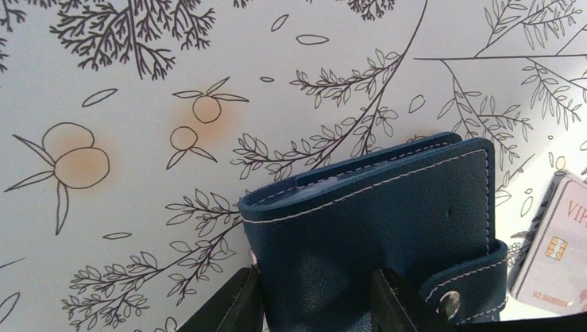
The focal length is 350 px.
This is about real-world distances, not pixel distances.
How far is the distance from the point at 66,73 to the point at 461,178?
102 mm

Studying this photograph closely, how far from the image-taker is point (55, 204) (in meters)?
0.079

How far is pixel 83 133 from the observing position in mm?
78

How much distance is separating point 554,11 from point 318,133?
0.100 m

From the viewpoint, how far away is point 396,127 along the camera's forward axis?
10.4 cm

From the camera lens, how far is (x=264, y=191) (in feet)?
0.300

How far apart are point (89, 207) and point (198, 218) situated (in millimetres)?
25

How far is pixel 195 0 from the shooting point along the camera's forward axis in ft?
0.260

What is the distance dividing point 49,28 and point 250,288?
0.070 m

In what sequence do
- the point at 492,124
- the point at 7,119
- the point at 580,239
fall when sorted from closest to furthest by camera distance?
the point at 7,119, the point at 492,124, the point at 580,239

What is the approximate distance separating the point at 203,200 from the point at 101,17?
0.153ft

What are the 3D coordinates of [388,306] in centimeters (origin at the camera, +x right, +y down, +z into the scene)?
(2.0, 3.0, 7.3)

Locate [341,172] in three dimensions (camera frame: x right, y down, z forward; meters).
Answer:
(0.014, 0.002, 0.098)

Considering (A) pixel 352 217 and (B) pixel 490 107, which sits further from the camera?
(B) pixel 490 107

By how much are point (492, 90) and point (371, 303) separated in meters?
0.082

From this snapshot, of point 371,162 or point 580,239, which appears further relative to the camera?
point 580,239

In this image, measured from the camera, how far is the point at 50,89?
0.074m

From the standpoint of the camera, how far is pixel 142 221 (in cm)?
8.6

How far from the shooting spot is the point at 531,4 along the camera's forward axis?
4.43 inches

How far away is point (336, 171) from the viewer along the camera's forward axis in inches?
3.83

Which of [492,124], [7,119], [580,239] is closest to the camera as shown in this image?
[7,119]

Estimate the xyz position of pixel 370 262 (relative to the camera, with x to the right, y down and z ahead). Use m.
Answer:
(0.021, 0.026, 0.091)

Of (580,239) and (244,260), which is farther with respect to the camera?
(580,239)
